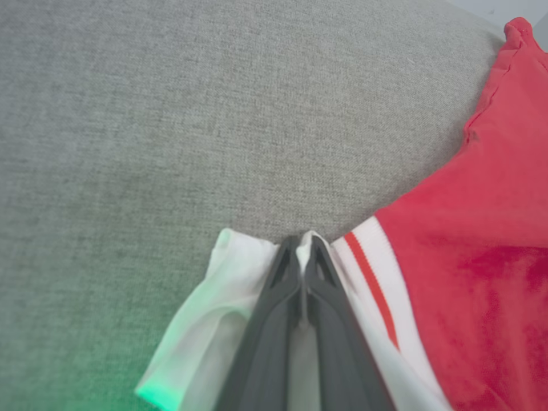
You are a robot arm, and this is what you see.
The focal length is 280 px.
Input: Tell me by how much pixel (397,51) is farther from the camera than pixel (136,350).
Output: Estimated 6.7 cm.
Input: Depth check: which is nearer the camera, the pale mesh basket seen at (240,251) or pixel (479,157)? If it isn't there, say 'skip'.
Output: skip
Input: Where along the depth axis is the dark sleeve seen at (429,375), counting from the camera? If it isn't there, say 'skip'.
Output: skip
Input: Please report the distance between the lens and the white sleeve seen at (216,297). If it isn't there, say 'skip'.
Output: It's about 8.2 cm away.
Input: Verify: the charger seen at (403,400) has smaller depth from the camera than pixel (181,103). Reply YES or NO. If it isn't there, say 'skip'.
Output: skip
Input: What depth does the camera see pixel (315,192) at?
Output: Looks like 10.6 cm.
